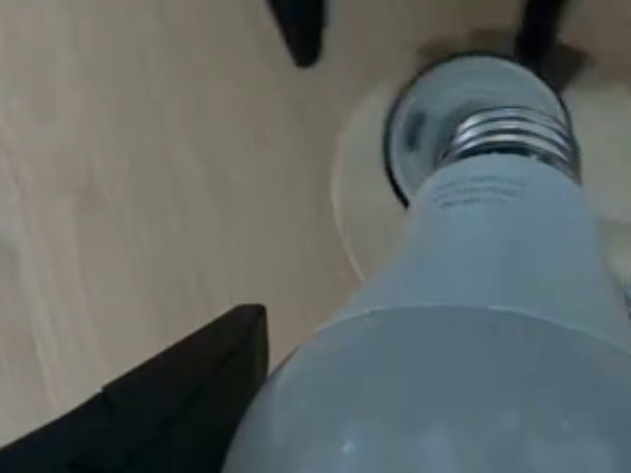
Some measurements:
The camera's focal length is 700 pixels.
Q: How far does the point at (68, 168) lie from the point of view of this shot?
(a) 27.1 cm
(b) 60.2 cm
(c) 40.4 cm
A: (a)
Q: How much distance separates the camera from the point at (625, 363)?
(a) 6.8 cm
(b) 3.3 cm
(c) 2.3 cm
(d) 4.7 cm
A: (a)
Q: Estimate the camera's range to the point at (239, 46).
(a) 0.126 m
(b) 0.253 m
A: (b)
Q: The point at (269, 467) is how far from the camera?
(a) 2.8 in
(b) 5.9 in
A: (a)
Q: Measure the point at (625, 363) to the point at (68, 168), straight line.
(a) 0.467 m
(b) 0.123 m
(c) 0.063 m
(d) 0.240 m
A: (d)
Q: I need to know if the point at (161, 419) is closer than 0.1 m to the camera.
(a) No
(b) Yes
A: (b)
